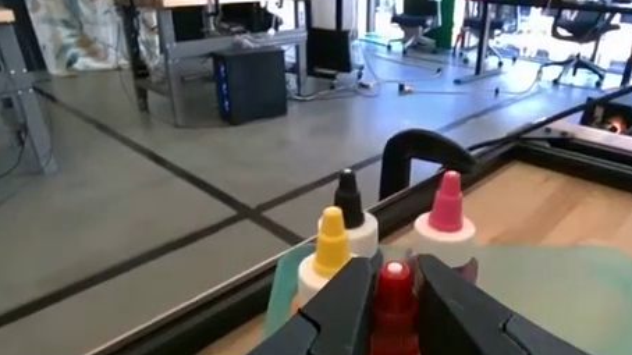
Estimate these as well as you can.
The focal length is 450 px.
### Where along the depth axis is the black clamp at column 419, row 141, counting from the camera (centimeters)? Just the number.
46.0

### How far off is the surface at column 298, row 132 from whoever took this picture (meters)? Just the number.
3.069

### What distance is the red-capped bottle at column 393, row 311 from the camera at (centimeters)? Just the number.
9.4

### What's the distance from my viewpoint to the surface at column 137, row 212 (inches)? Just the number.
83.2

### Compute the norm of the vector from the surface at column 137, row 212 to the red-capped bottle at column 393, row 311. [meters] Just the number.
2.185

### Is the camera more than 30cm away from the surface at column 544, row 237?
Yes

